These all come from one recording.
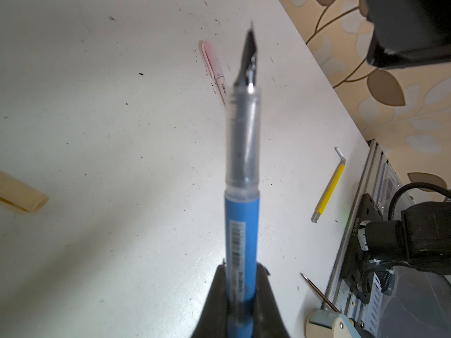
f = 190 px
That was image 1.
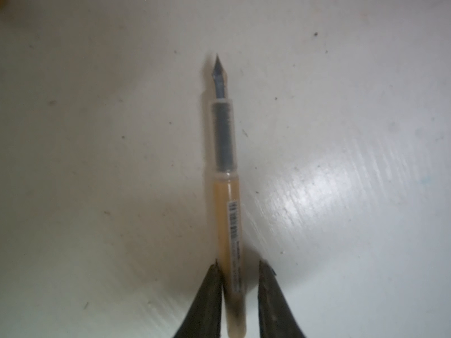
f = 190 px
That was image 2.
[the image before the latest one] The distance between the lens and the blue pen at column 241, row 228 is 6.1 centimetres.
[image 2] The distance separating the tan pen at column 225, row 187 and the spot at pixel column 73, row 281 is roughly 8.8 centimetres.
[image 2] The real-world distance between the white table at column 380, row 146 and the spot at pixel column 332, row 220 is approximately 4.0 centimetres.
